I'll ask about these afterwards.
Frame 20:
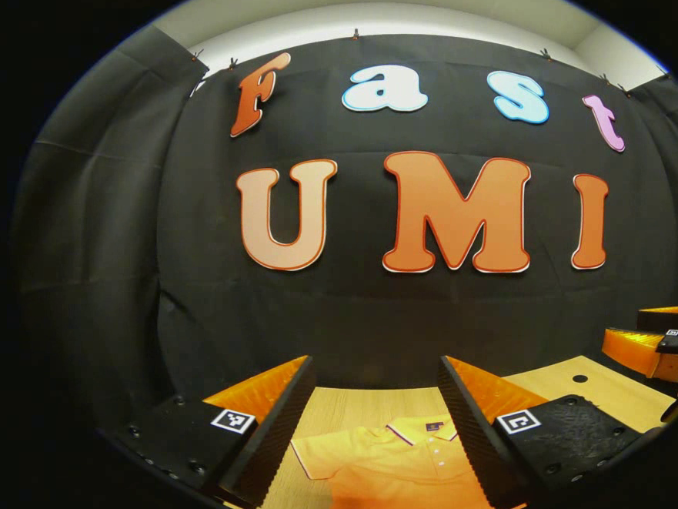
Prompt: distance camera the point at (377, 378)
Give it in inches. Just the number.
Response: 23.6

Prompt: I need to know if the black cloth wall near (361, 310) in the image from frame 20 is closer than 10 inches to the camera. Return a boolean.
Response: False

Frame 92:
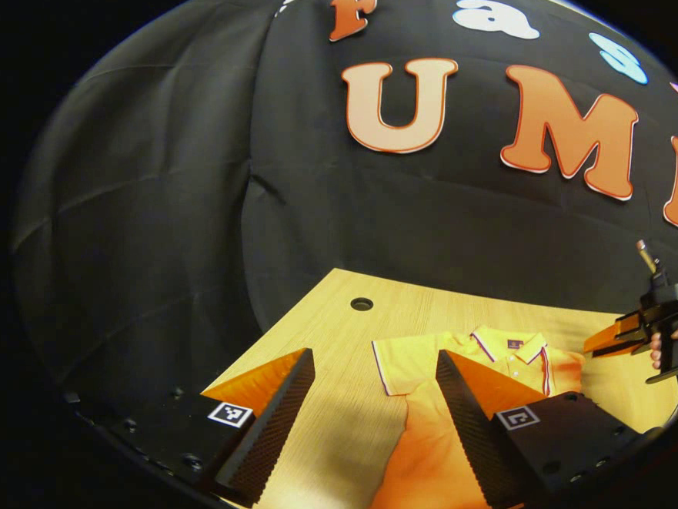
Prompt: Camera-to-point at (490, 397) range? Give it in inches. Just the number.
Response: 3.1

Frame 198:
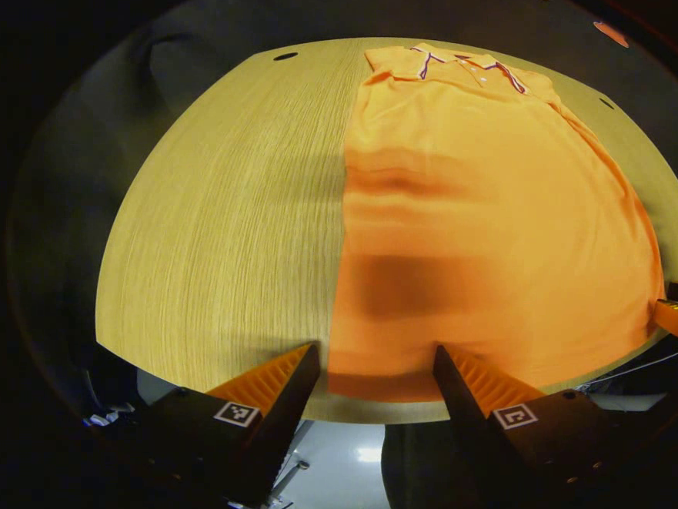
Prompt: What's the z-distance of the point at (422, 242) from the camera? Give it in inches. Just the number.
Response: 6.0

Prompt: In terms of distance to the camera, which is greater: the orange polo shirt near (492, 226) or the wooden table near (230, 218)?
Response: wooden table

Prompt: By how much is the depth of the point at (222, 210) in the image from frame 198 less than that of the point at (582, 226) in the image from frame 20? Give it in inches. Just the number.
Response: 9.6

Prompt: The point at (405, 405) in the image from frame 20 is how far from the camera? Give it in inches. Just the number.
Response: 20.2

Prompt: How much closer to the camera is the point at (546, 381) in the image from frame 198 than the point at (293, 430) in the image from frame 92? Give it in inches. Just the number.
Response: 6.3

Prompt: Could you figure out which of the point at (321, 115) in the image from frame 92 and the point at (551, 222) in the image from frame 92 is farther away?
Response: point at (321, 115) in the image from frame 92

